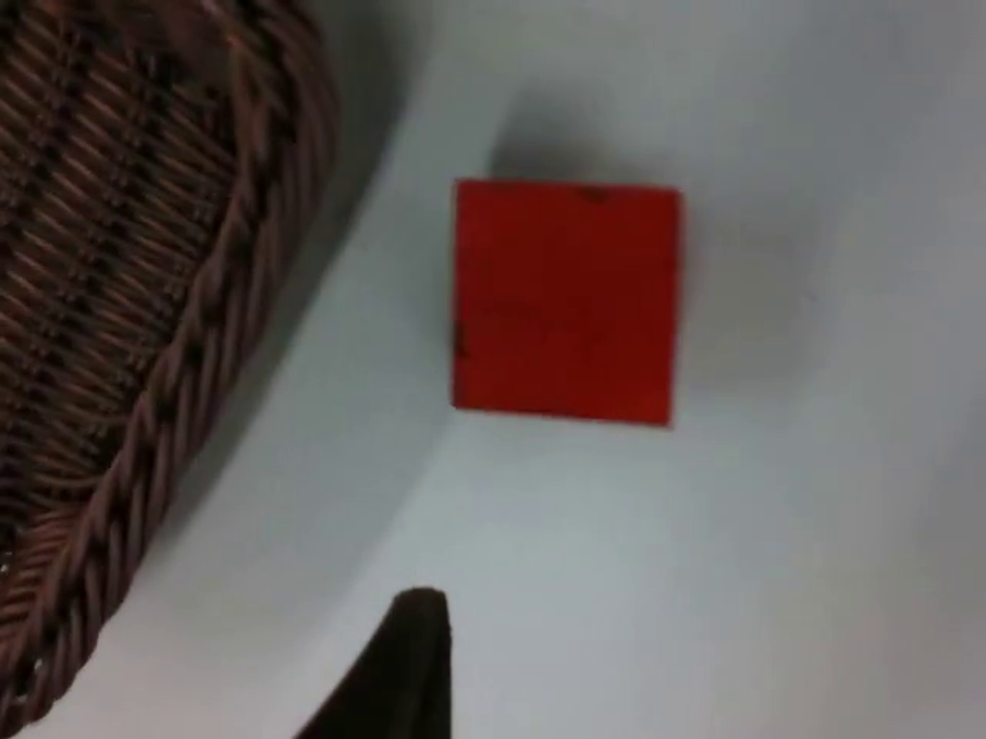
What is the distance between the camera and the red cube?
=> around 19.5 cm
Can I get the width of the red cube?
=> around 4.6 cm
